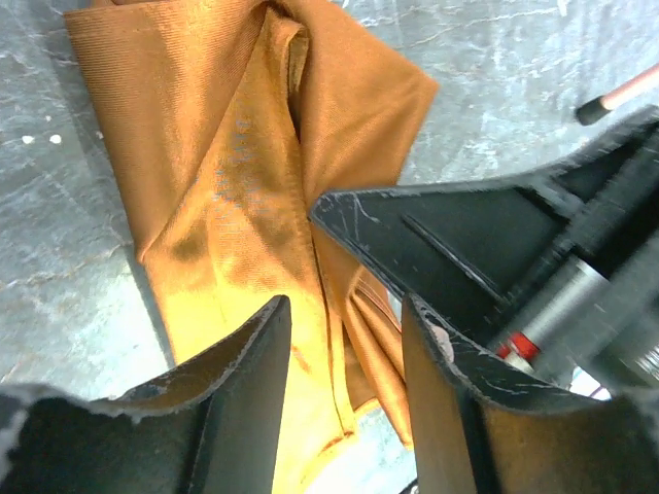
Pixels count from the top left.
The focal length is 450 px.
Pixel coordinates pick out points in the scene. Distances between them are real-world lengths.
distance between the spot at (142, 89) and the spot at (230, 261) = 7.7 cm.
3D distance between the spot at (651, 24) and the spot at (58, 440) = 63.6 cm.
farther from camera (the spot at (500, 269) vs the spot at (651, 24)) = The spot at (651, 24).
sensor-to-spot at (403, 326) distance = 13.4 cm.
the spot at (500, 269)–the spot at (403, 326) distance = 4.7 cm.
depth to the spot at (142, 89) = 14.5 cm.
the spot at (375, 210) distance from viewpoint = 16.9 cm.
